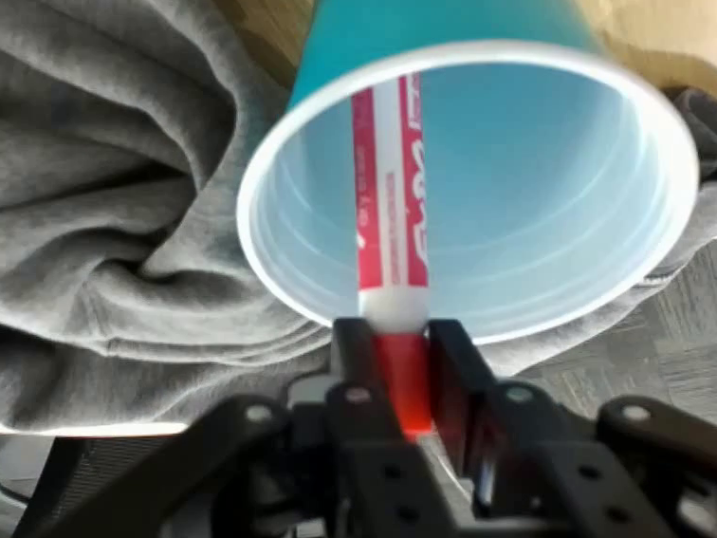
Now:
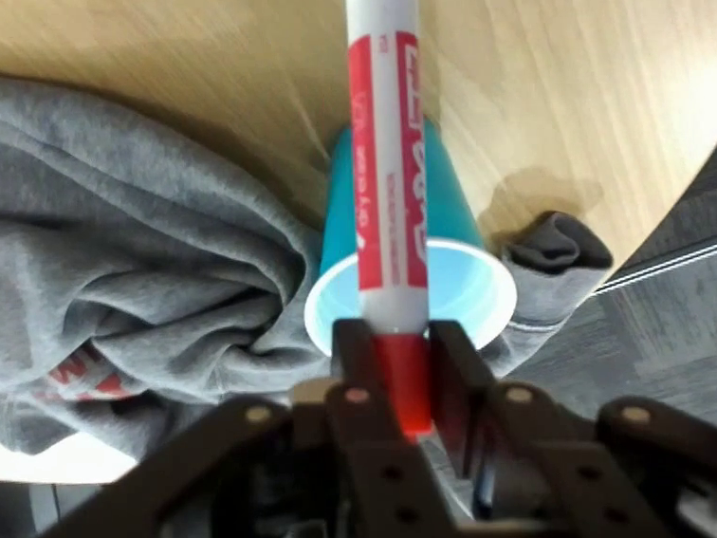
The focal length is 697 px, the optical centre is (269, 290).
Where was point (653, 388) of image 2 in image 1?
[671, 369]
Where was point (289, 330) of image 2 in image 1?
[203, 239]
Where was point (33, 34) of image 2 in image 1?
out of view
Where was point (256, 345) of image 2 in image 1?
[150, 264]
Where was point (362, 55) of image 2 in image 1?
out of view
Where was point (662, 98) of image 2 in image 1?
out of view
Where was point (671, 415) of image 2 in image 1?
on the gripper
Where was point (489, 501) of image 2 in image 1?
on the gripper
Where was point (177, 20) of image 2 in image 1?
out of view
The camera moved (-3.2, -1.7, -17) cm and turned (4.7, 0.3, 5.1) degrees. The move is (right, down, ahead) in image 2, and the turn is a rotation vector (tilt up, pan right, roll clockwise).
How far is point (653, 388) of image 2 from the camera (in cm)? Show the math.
Same point in image 1: (671, 369)
Lens distortion: small
Corrected for the turn = (671, 369) rotated by (-4.7, -0.3, -5.1) degrees = (678, 391)
Parallax in x = 678 - 653 = 25 px
Pixels from centre = 678 - 269 = 409 px
Depth = (focal length * move right - pixels from centre * move ahead) / parallax = (697 * (-3.2) - 409 * (-17)) / 25 = (-2230.4 - (-6953)) / 25 = 4722.6 / 25 = 188.9 cm
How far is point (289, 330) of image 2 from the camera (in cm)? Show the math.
Same point in image 1: (203, 239)
Lens distortion: small
Corrected for the turn = (203, 239) rotated by (-4.7, -0.3, -5.1) degrees = (198, 302)
Parallax in x = 198 - 289 = -91 px
Pixels from centre = 198 - 269 = -71 px
Depth = (focal length * move right - pixels from centre * move ahead) / parallax = (697 * (-3.2) - (-71) * (-17)) / (-91) = (-2230.4 - 1207) / (-91) = -3437.4 / (-91) = 37.8 cm
